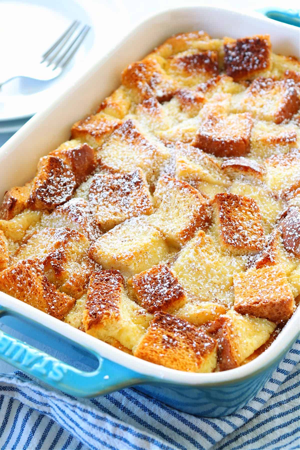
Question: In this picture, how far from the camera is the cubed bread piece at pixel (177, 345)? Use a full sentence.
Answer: From the viewpoint of this photo, the cubed bread piece at pixel (177, 345) is 40.5 cm away.

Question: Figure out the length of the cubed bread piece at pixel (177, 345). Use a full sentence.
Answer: Along its longest axis, the cubed bread piece at pixel (177, 345) measures 3.7 cm.

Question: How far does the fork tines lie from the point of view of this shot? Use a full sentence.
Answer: The range from the camera to the fork tines is 60.9 cm.

